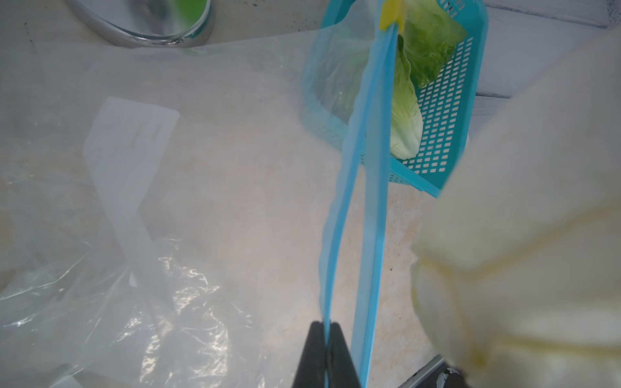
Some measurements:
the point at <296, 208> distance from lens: 315 mm
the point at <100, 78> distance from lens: 222 mm
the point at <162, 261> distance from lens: 240 mm
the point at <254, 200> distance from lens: 288 mm
